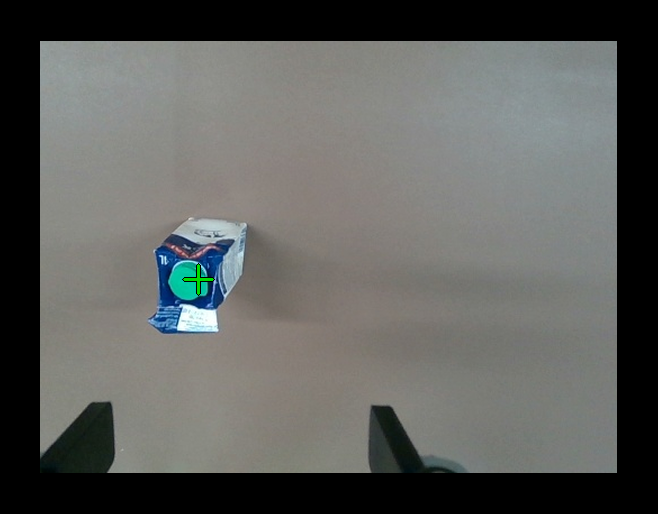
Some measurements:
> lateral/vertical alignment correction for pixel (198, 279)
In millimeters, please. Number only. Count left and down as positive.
51, -18
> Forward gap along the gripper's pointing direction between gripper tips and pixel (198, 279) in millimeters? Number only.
209
